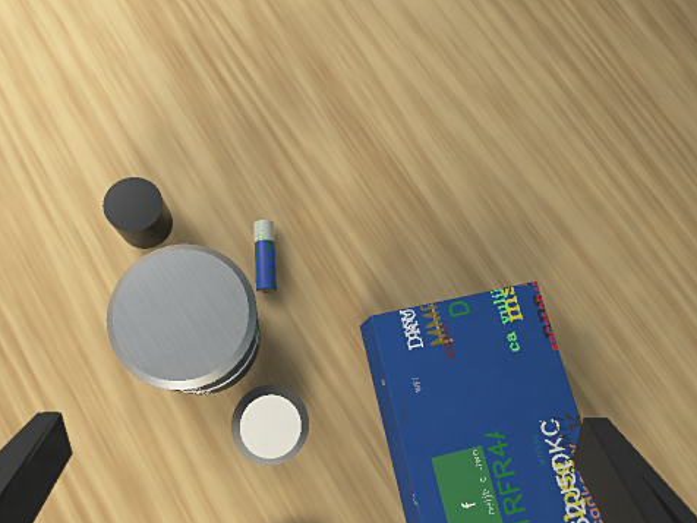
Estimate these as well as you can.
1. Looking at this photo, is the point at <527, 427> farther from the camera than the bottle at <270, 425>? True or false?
true
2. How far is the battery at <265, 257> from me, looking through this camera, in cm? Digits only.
38.0
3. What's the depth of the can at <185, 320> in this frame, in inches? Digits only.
10.5
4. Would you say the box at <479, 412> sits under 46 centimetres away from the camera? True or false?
true
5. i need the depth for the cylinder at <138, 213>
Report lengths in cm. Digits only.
34.9
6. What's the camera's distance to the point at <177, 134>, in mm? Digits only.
409
